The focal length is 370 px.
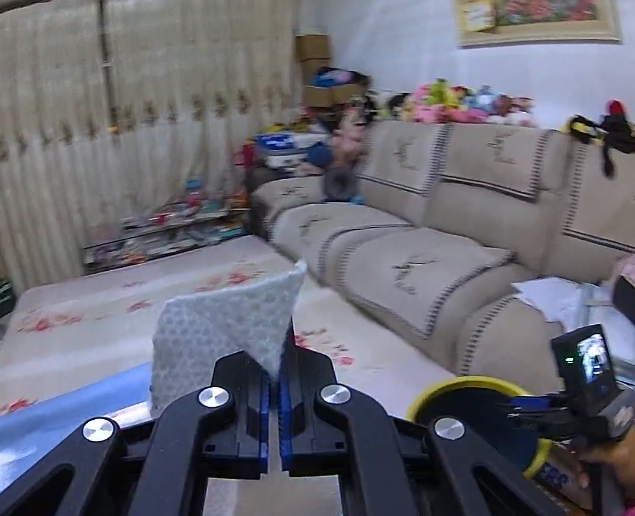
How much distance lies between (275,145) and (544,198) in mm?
1715

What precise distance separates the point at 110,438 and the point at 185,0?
3.074 m

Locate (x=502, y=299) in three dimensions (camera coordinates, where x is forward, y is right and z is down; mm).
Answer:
(1128, 634, 146)

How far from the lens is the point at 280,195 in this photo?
226.7 centimetres

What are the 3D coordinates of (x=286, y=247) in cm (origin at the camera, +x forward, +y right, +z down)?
(214.9, -18.3, -6.3)

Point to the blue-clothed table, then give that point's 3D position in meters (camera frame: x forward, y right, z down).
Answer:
(32, 427), at (0.370, -0.402, 0.262)

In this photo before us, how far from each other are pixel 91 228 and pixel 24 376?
1545 mm

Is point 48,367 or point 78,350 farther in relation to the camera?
point 78,350

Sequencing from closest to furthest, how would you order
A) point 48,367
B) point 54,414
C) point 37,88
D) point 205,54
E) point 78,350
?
point 54,414
point 48,367
point 78,350
point 37,88
point 205,54

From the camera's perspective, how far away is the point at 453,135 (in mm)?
1759

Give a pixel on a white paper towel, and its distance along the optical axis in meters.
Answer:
(222, 338), 0.104 meters

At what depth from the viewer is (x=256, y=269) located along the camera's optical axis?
2121mm

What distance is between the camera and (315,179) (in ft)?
7.774

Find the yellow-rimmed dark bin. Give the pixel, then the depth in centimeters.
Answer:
(460, 386), 55.6 centimeters

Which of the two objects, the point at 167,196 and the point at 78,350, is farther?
the point at 167,196

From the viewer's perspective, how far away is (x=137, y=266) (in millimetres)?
2264

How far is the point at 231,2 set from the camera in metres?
2.358

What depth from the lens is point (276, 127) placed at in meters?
2.842

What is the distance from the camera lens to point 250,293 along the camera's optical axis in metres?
0.099

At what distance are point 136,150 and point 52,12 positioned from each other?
1350 millimetres
